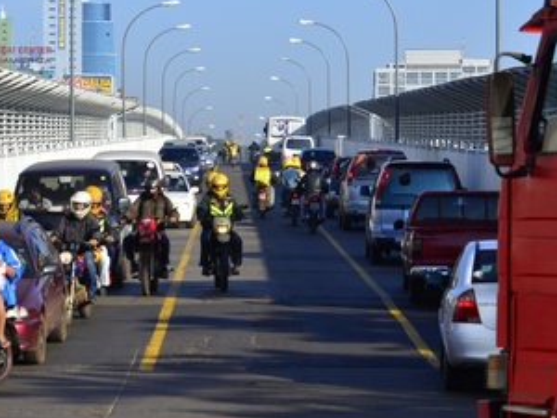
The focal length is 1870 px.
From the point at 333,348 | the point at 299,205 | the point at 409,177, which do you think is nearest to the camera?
the point at 333,348

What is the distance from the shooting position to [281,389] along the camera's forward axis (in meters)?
16.6

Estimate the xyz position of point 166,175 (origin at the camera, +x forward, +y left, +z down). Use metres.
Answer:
(43.58, 2.62, -0.78)

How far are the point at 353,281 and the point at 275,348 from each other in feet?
31.4

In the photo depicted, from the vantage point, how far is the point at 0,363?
55.4 ft

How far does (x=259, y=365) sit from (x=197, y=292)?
893 cm

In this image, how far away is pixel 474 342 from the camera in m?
15.9

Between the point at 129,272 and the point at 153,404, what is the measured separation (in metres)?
13.6

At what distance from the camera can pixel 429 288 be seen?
985 inches

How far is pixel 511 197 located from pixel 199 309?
1500 cm

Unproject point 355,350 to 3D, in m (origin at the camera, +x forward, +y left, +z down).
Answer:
(19.83, -0.81, 1.49)

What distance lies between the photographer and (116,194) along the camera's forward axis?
28.3 metres

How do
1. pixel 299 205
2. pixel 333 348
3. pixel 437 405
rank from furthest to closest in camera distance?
pixel 299 205 → pixel 333 348 → pixel 437 405

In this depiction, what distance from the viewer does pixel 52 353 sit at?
64.1 ft

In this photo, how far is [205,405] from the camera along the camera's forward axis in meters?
15.4

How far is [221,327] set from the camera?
72.4 feet

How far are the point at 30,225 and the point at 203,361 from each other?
8.04 feet

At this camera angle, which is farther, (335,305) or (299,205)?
(299,205)

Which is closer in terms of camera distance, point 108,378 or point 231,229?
point 108,378

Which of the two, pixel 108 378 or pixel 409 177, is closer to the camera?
pixel 108 378

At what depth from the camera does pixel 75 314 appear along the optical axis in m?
23.6

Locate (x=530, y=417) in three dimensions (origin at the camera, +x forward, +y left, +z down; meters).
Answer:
(9.58, -1.28, 1.06)

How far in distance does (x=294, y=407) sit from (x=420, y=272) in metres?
9.58
